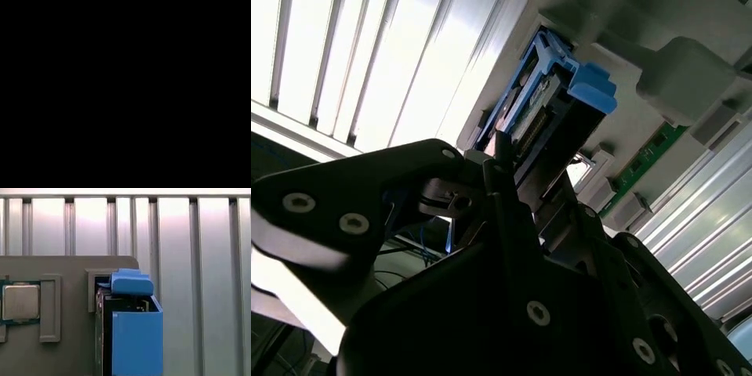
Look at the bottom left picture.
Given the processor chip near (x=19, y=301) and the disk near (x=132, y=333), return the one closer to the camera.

the disk

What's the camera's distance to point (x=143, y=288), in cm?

14.1 cm

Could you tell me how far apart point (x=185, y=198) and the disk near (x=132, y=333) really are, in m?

0.217 m

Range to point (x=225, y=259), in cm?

31.8 cm

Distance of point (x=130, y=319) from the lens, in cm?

12.8 cm

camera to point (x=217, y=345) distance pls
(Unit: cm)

31.8 cm

